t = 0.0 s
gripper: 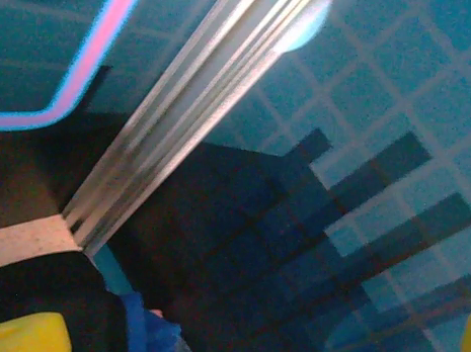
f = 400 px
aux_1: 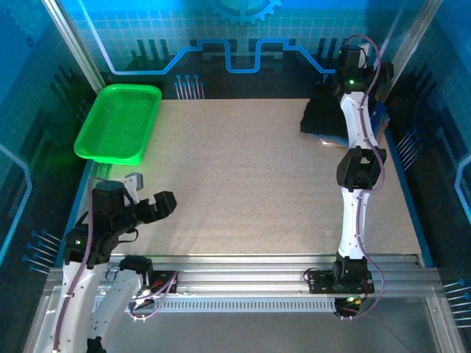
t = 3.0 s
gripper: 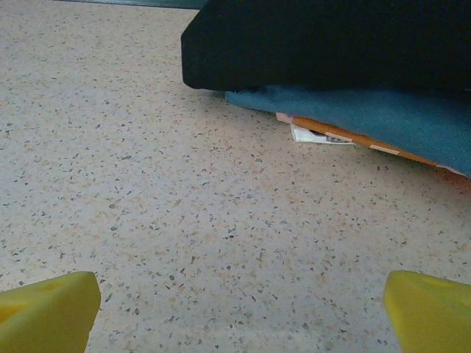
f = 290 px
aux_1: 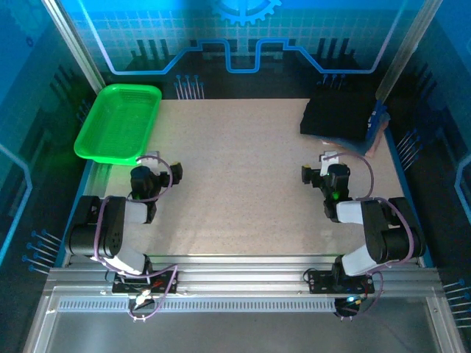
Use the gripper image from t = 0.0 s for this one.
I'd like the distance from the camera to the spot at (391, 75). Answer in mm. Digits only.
220
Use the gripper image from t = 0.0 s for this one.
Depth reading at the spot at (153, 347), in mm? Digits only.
251
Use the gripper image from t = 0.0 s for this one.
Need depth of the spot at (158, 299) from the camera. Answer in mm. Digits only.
381
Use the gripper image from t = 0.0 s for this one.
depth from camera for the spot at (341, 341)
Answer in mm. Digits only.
267
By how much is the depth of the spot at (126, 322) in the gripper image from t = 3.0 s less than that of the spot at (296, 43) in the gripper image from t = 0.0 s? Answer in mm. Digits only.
104
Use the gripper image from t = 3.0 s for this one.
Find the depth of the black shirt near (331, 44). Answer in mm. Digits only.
185
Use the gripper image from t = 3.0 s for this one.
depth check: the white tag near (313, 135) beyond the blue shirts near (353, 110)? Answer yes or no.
Yes
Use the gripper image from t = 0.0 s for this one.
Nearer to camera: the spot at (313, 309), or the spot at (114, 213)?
spot at (313, 309)
